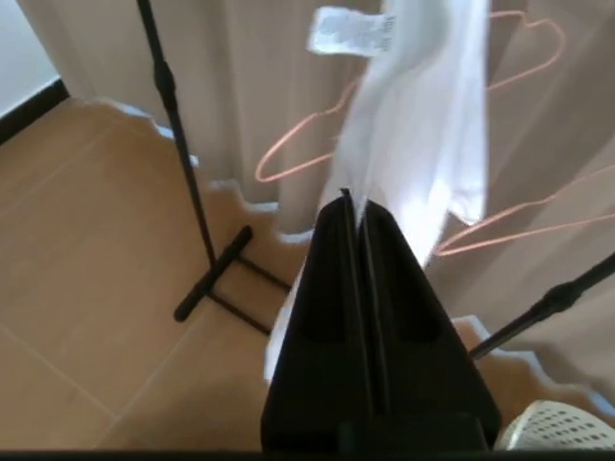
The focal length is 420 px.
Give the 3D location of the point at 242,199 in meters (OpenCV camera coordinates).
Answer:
(-0.241, -0.120, 1.612)

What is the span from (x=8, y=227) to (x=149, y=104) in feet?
2.14

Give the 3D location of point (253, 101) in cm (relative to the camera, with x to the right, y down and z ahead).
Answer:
(-14.1, -34.1, 111.6)

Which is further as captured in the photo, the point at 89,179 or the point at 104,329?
the point at 89,179

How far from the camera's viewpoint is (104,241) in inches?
58.81

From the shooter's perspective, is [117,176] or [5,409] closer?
[5,409]

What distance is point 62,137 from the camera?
172.3cm

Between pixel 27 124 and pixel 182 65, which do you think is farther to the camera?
pixel 27 124

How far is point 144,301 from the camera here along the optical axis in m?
1.39

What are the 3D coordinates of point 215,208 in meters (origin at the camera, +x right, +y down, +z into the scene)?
(-0.339, -0.085, 1.592)

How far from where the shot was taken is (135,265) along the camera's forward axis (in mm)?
1453

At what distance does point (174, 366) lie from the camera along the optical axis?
128.8cm

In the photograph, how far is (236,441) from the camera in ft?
3.91

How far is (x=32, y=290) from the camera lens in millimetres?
1384

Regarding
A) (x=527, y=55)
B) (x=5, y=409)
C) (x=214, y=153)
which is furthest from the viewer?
(x=214, y=153)

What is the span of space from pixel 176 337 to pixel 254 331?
24.3 centimetres

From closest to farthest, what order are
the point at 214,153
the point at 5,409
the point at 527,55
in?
the point at 527,55, the point at 5,409, the point at 214,153

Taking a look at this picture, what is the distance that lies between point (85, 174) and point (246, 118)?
0.83 meters

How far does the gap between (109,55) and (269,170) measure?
694 mm

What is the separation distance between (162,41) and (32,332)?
3.133ft

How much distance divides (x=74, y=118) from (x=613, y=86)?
6.115ft

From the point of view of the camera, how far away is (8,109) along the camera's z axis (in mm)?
1678

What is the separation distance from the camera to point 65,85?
177.0 cm
